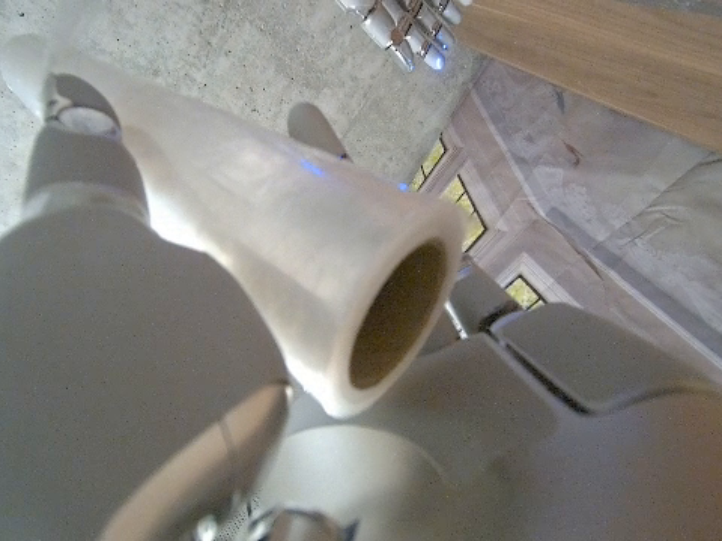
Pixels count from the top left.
the point at (x=257, y=24) distance from lens (cm):
67
the point at (x=254, y=92) distance from lens (cm):
74
the point at (x=695, y=78) distance from lens (cm):
43
